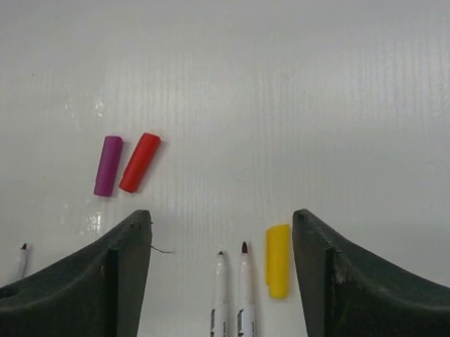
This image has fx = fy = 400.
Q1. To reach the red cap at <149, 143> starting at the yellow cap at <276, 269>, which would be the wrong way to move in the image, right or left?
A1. right

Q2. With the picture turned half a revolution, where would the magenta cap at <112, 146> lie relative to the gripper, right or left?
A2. right

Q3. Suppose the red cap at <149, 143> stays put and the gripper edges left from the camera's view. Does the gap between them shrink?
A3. yes

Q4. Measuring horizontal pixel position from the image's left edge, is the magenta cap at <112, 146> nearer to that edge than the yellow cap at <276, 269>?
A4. yes

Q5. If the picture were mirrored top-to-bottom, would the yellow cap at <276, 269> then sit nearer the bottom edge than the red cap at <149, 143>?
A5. no

